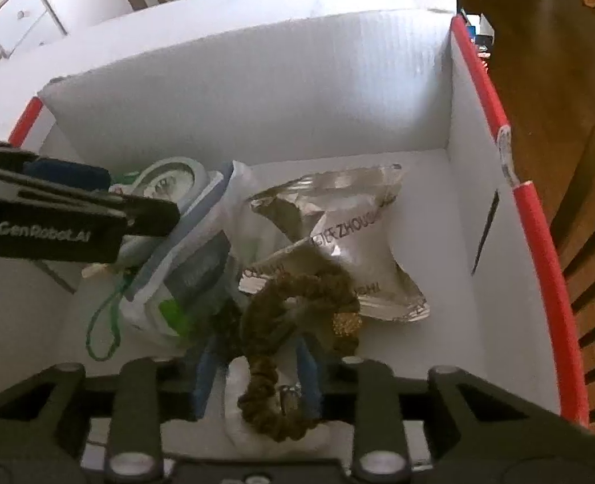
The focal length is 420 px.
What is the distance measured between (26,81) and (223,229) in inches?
20.26

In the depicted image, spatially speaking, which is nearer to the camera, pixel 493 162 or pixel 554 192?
pixel 493 162

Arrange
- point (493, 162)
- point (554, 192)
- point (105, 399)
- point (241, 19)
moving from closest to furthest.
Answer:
point (105, 399) < point (493, 162) < point (241, 19) < point (554, 192)

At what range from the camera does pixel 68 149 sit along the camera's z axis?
28.2 cm

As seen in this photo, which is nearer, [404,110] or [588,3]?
[404,110]

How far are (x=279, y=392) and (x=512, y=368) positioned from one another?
0.097m

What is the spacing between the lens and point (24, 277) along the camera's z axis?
0.230 m

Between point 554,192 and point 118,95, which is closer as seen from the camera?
point 118,95

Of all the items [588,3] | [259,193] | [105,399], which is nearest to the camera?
[105,399]

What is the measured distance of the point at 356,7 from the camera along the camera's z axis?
411 millimetres

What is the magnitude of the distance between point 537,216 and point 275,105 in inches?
7.19

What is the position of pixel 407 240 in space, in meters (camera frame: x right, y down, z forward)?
(0.067, -0.001, 0.254)

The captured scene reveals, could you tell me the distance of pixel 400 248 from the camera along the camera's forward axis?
0.251 m

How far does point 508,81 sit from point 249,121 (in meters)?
1.473

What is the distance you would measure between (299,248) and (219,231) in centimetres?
4.6

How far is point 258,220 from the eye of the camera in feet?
0.766

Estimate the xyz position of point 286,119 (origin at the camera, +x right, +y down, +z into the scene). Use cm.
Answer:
(-0.6, -8.1, 27.3)

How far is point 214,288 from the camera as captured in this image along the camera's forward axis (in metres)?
0.218

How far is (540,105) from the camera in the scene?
4.229 ft

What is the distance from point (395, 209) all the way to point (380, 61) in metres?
0.092

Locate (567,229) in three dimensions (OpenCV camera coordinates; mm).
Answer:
(377, -17, 504)

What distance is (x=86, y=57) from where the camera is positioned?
0.488m

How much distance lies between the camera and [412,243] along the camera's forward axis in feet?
0.825
